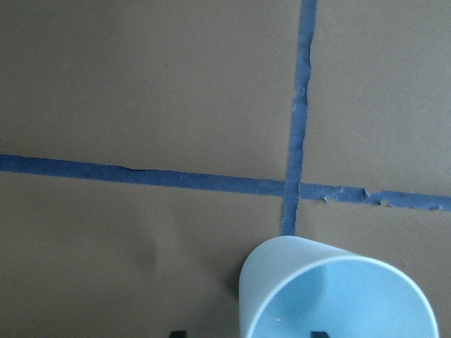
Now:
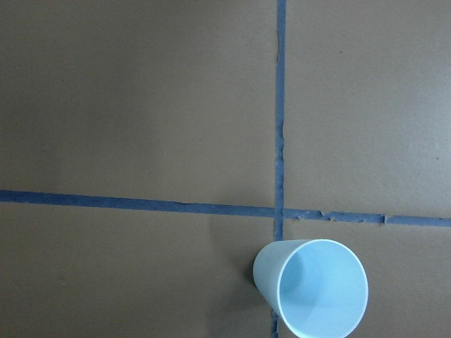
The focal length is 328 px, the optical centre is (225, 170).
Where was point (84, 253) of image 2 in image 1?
out of view
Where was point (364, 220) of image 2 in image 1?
[440, 207]
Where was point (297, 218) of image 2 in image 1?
[323, 200]
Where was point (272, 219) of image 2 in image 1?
[279, 199]
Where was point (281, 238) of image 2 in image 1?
[292, 230]
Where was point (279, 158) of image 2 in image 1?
[300, 99]
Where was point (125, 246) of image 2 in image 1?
[40, 231]
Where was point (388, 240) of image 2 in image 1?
out of view
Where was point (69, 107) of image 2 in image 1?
out of view
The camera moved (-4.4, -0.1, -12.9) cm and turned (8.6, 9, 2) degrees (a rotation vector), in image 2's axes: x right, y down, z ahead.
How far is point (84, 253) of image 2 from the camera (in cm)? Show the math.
In image 1: out of view, so can't triangulate
Estimated depth ≈ 28.5 cm
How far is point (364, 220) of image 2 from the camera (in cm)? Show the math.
In image 1: (440, 207)
Lens distortion: small
Corrected for the turn = (440, 207) rotated by (-8.6, -9, -2) degrees = (379, 246)
Disparity in y = 246 - 220 = 26 px
Pixels from centre = 246 - 170 = 76 px
Depth = (focal length × move down - pixels from centre × move ahead) / disparity = (328 × (-0.1) - 76 × (-12.9)) / 26 = (-32.8 - (-980.4)) / 26 = 947.6 / 26 = 36.4 cm
